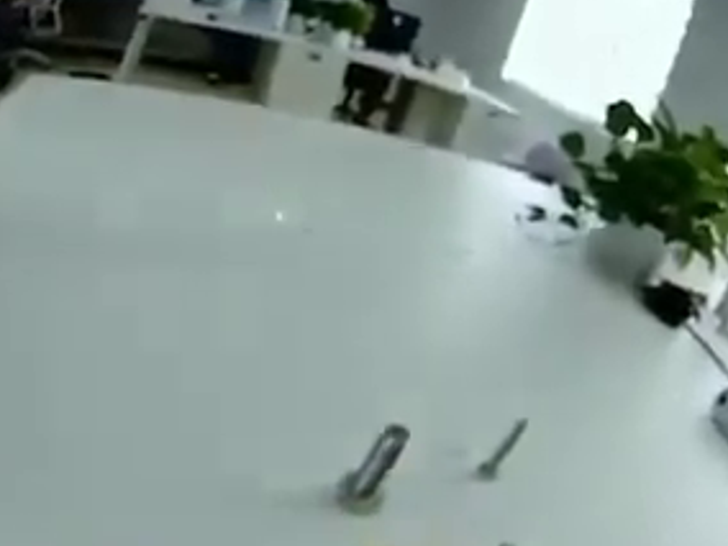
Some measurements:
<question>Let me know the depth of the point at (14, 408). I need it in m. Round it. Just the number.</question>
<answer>0.30</answer>
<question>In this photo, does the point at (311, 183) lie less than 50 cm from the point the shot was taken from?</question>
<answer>No</answer>
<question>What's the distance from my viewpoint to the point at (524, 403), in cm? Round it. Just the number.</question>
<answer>52</answer>
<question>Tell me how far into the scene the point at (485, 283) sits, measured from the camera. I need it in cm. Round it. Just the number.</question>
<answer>74</answer>
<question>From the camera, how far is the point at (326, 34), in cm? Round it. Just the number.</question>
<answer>333</answer>
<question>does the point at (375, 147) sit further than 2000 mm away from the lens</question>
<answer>No</answer>
